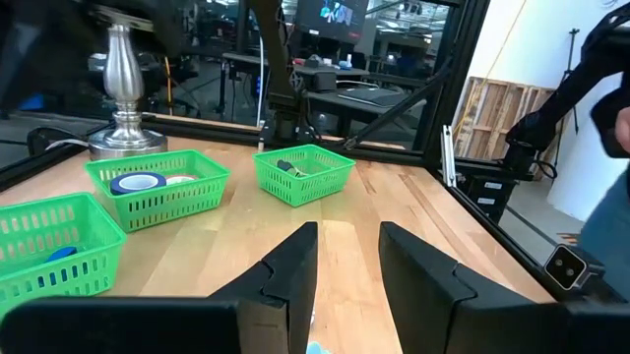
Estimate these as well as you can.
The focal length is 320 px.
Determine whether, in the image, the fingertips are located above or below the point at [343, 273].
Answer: above
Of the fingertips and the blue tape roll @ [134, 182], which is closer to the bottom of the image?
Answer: the fingertips
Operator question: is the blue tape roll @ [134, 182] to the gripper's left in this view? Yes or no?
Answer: yes
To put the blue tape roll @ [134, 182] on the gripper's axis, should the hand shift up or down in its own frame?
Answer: down
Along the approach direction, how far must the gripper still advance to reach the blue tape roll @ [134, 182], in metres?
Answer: 0.284 metres
